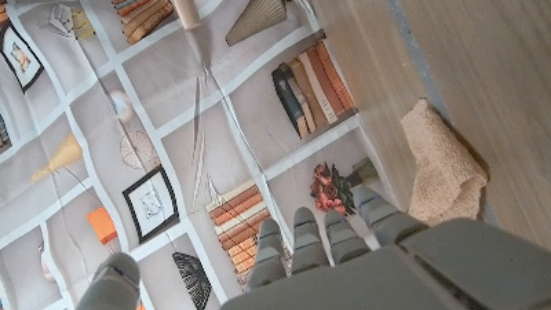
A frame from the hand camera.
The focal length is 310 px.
The camera is separated from the point at 372,87 by 420 millimetres.
Subtracting the depth of the point at 222,263 from that of the point at 17,164 gives 90 millimetres.
From where the picture was taken, the point at 167,256 is about 552 millimetres away.
Measured point to point, the point at 486,8 and the point at 167,256 are 548 millimetres apart.
Between the point at 486,8 and the point at 362,156, the object deeper in the scene is the point at 362,156.
The distance between the camera and the point at 168,287 comes out to 547 millimetres.
As the crow flies, the point at 168,287 to the point at 17,164 is 420 millimetres.
